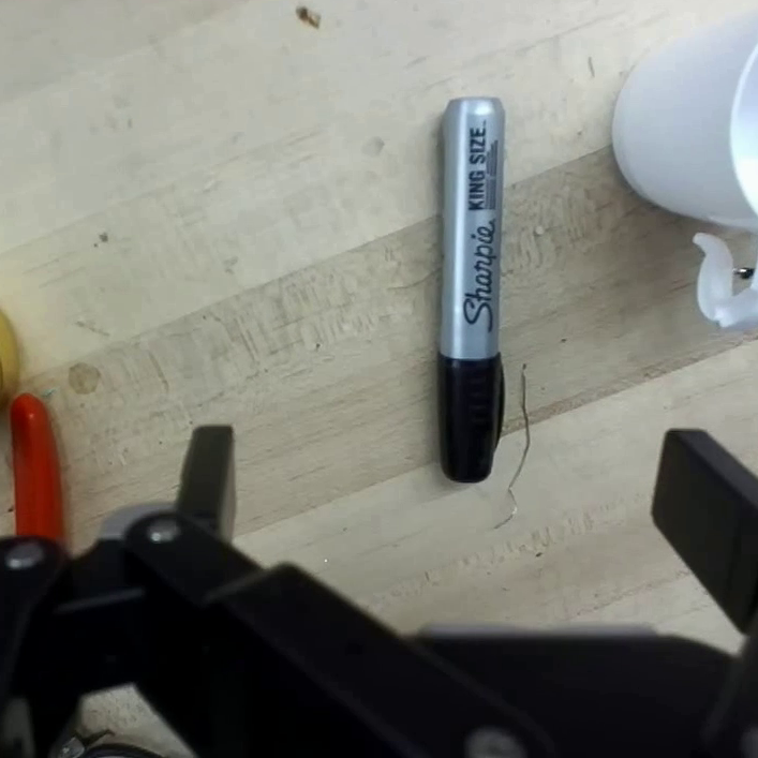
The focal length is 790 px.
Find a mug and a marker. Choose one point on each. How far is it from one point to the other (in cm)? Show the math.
Mug: at (698, 125), depth ~ 22.2 cm
Marker: at (474, 288), depth ~ 27.8 cm
Gap in the image plane ~ 6.4 cm
Depth gap = 27.8 - 22.2 = 5.6 cm
Total distance = sqrt(gap in the image plane**2 + depth gap**2) = sqrt(6.4**2 + 5.6**2) = 8.5 cm
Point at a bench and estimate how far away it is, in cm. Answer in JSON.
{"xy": [253, 255], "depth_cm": 29.2}
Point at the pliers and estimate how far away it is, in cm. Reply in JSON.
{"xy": [36, 469], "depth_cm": 29.5}
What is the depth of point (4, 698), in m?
0.083
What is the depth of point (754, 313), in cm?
23.3
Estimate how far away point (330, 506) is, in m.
0.321
